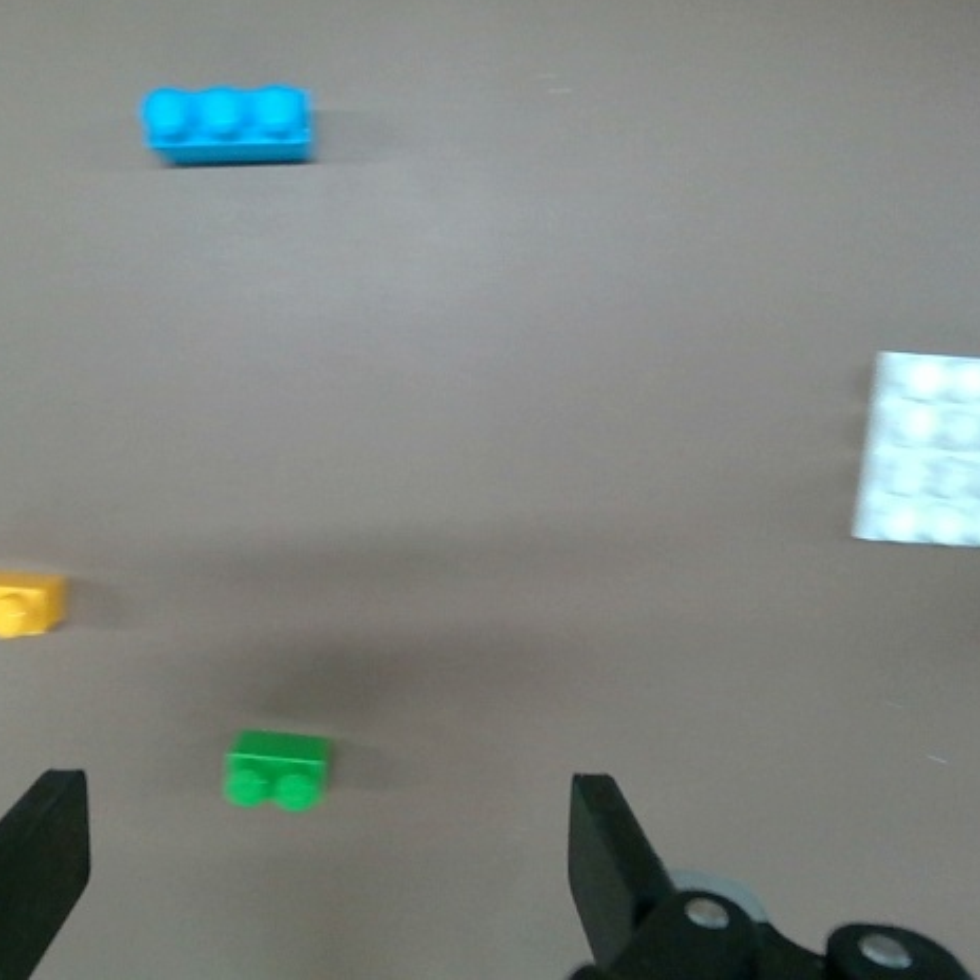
Prompt: Imagine wiping the image blank with a sideways stroke beginning at the right border. Does the yellow block at pixel (x=9, y=605) vanish ahead of the centre point?
Options: yes | no
Response: no

Prompt: If the image were displayed upside down on a monitor, which of the yellow block at pixel (x=9, y=605) or the green brick at pixel (x=267, y=767) would a viewer see further down the screen?
Options: the green brick | the yellow block
Response: the yellow block

Prompt: If you read the photo like a line of Hebrew text, does the green brick at pixel (x=267, y=767) come before or after the middle?
Options: before | after
Response: after

Prompt: If this image were mirrored top-to-bottom, would the yellow block at pixel (x=9, y=605) then be to the left or right of the green brick at pixel (x=267, y=767)?
Options: left | right
Response: left

